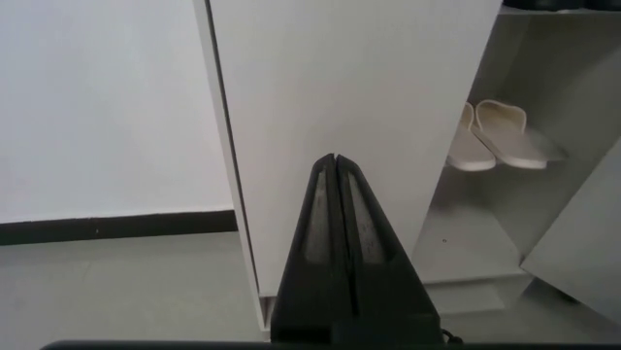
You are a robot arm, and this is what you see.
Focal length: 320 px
What's the depth to the spot at column 160, row 108?
(A) 55.4 cm
(B) 79.0 cm
(C) 112.7 cm
Answer: (A)
i need the depth for the spot at column 290, row 19
(A) 23.0 cm
(B) 36.9 cm
Answer: (A)
How far is it from the spot at column 87, row 50 over to the spot at column 118, row 22?
(A) 54.1 cm
(B) 27.4 cm
(C) 13.9 cm
(D) 7.1 cm
Answer: (D)
how much further back is the spot at column 98, row 134 compared to the spot at column 118, row 22
(A) 11.1 cm
(B) 18.4 cm
Answer: (A)
Estimate the camera's range to the spot at column 161, row 216.
(A) 340.6 cm
(B) 155.1 cm
(C) 32.2 cm
(D) 70.6 cm
Answer: (D)
Estimate depth: the spot at column 182, row 68.
(A) 25.9 cm
(B) 51.3 cm
Answer: (B)
